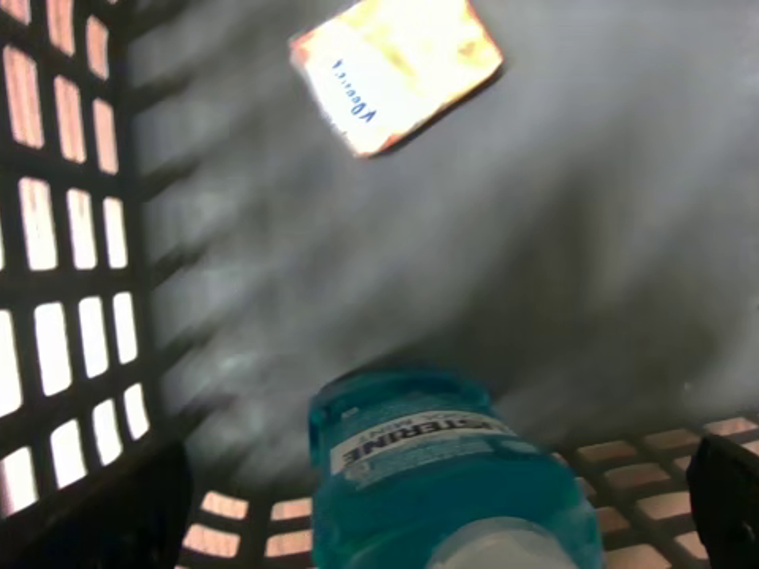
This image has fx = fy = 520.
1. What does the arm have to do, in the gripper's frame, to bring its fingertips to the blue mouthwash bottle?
0.3 centimetres right, 1.9 centimetres down, 1.0 centimetres forward
